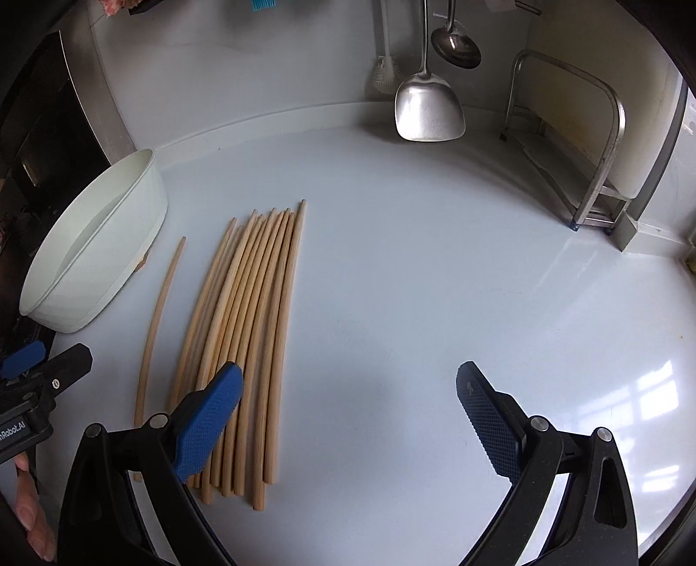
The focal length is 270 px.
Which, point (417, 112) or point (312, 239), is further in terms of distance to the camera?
point (417, 112)

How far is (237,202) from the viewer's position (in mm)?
269

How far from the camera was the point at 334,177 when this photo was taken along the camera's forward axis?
0.897 feet

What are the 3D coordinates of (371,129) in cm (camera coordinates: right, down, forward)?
(3.4, -24.6, 34.2)

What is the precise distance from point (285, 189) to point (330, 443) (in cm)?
24.8

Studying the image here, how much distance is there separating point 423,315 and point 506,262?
0.09 meters

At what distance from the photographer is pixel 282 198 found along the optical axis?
0.26m

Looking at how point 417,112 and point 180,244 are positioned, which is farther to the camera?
point 417,112

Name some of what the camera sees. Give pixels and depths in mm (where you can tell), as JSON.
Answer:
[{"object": "ladle", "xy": [456, 44]}, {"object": "steel spatula", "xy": [429, 109], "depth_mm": 262}, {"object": "metal rack", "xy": [575, 143]}, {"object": "round white basin", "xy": [91, 256]}]

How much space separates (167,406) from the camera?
0.495ft

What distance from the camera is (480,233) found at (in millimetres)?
212

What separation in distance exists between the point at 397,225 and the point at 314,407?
6.31 inches

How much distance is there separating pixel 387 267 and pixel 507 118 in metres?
0.34

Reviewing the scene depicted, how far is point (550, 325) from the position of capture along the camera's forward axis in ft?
0.52

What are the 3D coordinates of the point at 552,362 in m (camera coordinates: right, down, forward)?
(0.144, 0.047, 0.145)

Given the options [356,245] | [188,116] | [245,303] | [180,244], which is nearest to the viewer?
[245,303]

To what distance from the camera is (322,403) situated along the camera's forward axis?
0.15 m

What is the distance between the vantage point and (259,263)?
0.21 metres
